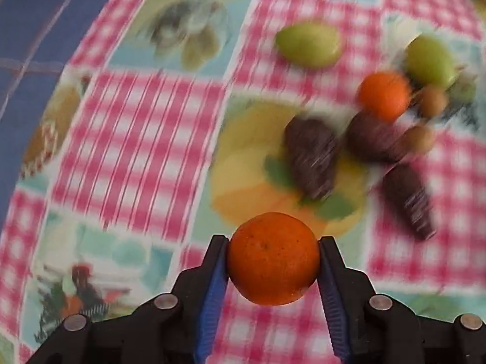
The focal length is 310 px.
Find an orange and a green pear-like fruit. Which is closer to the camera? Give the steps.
Orange: at (273, 251), depth ≈ 10.2 cm
Green pear-like fruit: at (309, 43), depth ≈ 21.1 cm
Comparison: 10.2 < 21.1
Answer: orange
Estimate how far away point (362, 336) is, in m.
0.065
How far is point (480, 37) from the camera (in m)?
0.258
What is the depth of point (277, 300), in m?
0.104
